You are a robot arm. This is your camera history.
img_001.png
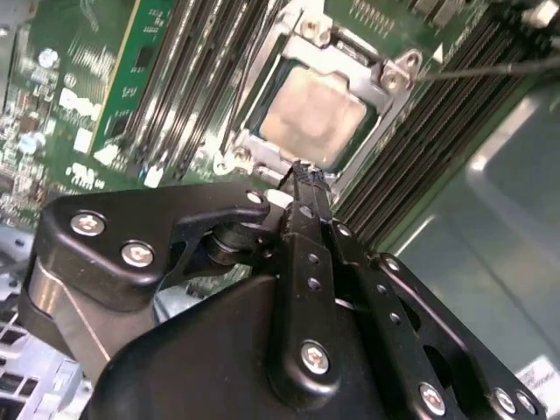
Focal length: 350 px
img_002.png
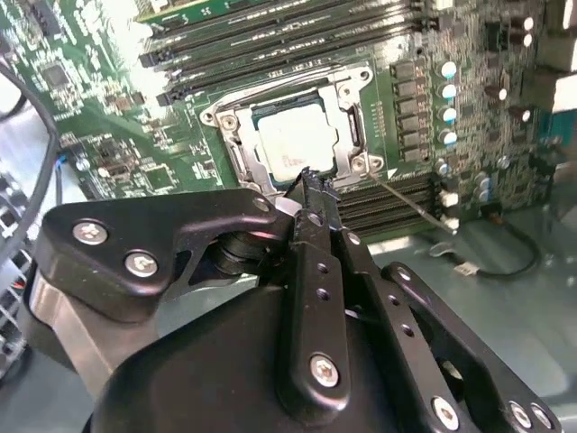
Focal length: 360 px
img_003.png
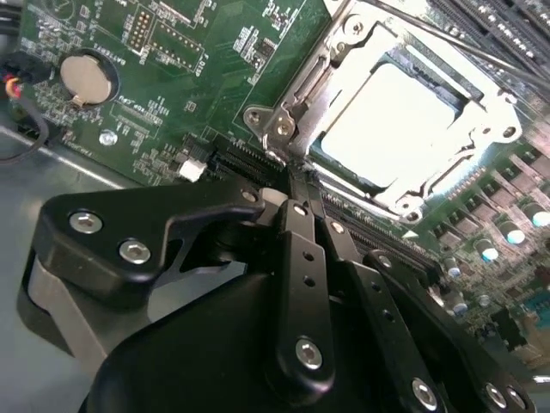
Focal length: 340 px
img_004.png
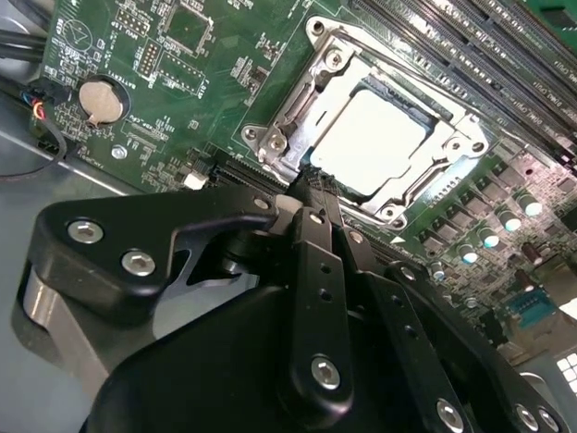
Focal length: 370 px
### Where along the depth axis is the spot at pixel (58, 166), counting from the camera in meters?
Depth: 0.183 metres.

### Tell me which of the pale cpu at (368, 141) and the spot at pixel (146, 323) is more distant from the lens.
That would be the pale cpu at (368, 141).

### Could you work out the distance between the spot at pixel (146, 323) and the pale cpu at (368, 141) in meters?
I get 0.128 metres.

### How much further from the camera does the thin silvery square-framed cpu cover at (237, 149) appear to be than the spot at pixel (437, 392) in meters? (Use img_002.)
Roughly 0.150 metres farther from the camera.

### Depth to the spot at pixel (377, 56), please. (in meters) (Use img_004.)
0.151 metres, roughly.

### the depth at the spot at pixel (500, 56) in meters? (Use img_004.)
It's roughly 0.148 metres from the lens.

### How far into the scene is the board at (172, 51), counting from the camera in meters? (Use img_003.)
0.134 metres or so.

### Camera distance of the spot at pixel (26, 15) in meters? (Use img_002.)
Roughly 0.183 metres.

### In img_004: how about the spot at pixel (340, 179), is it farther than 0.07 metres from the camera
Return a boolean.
true

